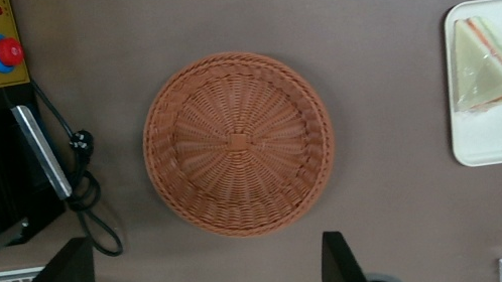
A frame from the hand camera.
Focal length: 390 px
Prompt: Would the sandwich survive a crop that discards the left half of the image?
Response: Yes.

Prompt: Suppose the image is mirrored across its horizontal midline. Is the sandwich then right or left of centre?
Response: Right.

